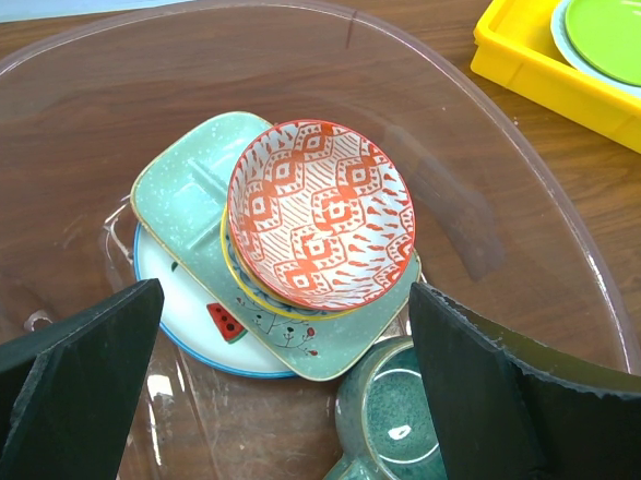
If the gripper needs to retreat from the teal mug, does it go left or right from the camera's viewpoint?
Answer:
left
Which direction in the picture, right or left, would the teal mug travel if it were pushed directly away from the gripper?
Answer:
right
